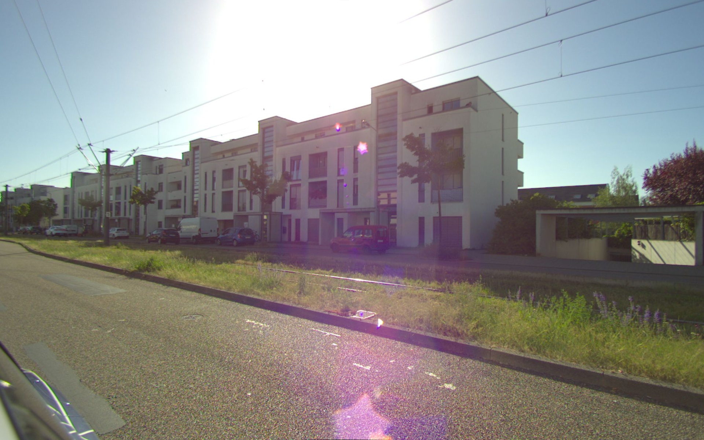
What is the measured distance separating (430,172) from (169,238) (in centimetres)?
2332

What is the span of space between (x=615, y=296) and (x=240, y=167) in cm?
4053

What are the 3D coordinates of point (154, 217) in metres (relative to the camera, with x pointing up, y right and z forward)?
(0.19, -31.47, 59.98)

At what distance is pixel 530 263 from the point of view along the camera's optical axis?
1721cm

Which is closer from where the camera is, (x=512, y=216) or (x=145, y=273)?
(x=145, y=273)

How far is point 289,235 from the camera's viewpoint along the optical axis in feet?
130

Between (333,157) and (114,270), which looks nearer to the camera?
(114,270)

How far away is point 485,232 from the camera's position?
27.7 m

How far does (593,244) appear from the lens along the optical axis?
3047cm

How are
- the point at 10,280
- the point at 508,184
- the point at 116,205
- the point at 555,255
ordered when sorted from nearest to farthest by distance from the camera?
the point at 10,280 < the point at 555,255 < the point at 508,184 < the point at 116,205

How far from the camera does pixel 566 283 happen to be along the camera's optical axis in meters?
10.1

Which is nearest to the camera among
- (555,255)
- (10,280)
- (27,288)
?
(27,288)

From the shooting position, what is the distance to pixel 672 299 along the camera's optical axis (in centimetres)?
800

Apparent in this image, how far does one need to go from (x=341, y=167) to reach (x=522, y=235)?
664 inches

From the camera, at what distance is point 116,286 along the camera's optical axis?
8920 mm

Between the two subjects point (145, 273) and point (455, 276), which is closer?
point (145, 273)

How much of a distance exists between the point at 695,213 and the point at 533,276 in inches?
443

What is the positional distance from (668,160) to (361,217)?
23.3m

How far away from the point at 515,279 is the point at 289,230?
3034cm

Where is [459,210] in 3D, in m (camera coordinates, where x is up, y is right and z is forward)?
(0.59, 8.01, 25.94)

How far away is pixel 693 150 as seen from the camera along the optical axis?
2474 cm

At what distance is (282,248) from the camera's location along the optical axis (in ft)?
95.3

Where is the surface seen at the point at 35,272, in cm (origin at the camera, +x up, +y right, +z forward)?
(-169, -997, 1173)
